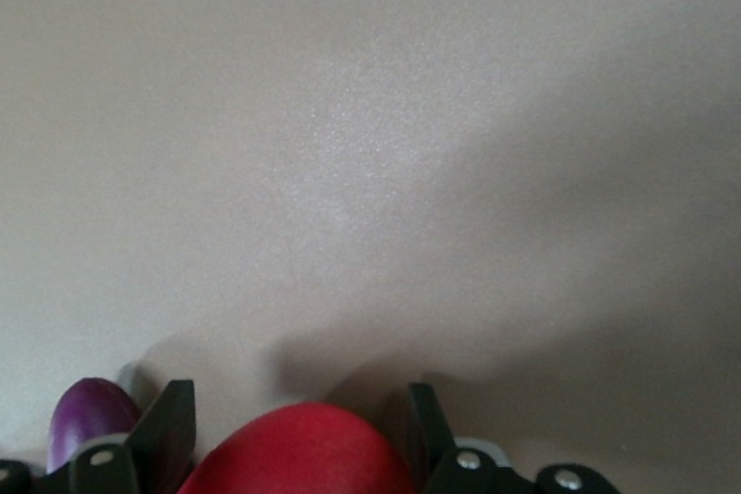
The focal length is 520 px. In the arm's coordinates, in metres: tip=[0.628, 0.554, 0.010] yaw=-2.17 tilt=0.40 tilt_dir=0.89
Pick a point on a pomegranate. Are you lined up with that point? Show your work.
Pomegranate: pixel (286, 477)
Spot straight below the gripper: (303, 405)
Offset right in the image ≈ 0.012 m (measured parallel to the ground, though from here the point appears left of the landing spot)
Offset up in the image ≈ -0.003 m
Image right, in the arm's axes = (cos(yaw), sin(yaw)) = (cos(-2.17), sin(-2.17)) = (-0.564, -0.826)
Image up, in the arm's axes = (-sin(yaw), cos(yaw)) = (0.826, -0.564)
Move = offset right × image right + offset up × image up = 0.012 × (-0.564, -0.826) + (-0.003) × (0.826, -0.564) = (-0.009, -0.008) m
New position = tip + move = (0.628, 0.554) + (-0.009, -0.008) = (0.619, 0.546) m
Distance to move = √((-0.009)² + (-0.008)²) = 0.012 m
Lined up (within 0.02 m)? 0.012 < 0.02, so yes
